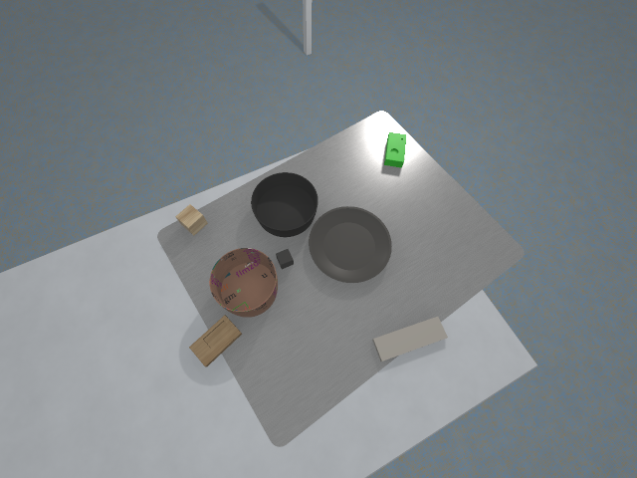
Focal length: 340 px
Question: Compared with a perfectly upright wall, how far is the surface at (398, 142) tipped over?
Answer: Roughly 90 deg.

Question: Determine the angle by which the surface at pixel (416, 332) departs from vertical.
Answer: Roughly 90 deg.

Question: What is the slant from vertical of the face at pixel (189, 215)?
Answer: Roughly 90 deg.

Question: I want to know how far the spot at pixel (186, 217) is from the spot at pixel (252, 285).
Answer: Roughly 16.1 centimeters.

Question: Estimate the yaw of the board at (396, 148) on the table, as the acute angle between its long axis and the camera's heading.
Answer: Roughly 7 deg.

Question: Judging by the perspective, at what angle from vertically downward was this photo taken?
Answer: Roughly 24 deg.

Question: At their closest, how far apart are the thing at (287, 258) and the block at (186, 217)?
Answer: Roughly 14.1 centimeters.

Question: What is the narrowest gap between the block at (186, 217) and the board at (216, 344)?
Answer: Roughly 15.7 centimeters.

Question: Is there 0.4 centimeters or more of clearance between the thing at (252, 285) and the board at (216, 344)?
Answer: Yes.

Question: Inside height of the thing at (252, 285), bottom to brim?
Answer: Roughly 5.4 centimeters.

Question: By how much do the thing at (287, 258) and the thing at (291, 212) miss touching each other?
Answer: Roughly 2.7 centimeters.

